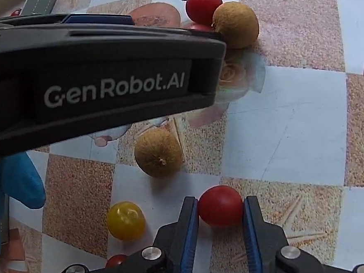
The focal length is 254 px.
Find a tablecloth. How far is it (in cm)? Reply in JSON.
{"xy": [308, 115], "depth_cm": 13.0}
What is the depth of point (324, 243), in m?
0.117
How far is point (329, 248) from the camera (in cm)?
11.6
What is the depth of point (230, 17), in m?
0.123
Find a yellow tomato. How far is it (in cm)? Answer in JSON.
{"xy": [126, 219], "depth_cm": 12.2}
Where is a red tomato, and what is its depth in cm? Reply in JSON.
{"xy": [221, 205], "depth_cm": 11.3}
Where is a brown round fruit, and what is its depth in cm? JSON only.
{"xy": [158, 152], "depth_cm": 12.1}
